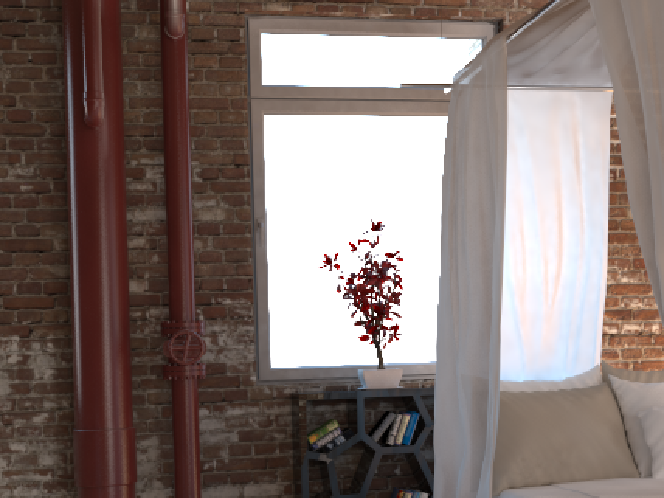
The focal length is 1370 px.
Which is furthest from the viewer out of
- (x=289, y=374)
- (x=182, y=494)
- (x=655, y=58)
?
(x=289, y=374)

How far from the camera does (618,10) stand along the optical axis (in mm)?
3769

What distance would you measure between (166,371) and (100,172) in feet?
3.08

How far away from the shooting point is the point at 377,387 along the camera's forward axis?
648 centimetres

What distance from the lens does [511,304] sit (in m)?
5.55

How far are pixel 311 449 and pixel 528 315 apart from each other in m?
1.46

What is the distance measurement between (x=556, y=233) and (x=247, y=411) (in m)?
1.88

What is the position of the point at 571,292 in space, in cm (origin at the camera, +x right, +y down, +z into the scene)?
(98, 18, 557)

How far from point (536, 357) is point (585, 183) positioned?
2.47 feet

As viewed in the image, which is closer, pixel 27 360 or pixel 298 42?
pixel 27 360

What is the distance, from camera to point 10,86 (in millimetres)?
6582

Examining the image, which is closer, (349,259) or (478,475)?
(478,475)

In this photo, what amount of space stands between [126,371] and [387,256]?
1.34 metres

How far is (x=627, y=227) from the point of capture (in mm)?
6987

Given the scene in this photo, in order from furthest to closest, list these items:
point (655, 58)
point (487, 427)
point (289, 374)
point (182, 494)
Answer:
point (289, 374)
point (182, 494)
point (487, 427)
point (655, 58)

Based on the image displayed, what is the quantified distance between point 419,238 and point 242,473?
1.46 metres

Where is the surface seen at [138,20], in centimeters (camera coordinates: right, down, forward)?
(-90, -107, 670)

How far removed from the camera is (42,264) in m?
6.54

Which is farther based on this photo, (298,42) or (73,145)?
(298,42)

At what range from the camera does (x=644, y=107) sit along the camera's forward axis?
359cm

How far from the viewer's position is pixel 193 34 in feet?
22.1

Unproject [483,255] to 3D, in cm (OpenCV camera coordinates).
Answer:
(56, 2, 510)

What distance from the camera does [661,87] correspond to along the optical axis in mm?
3464
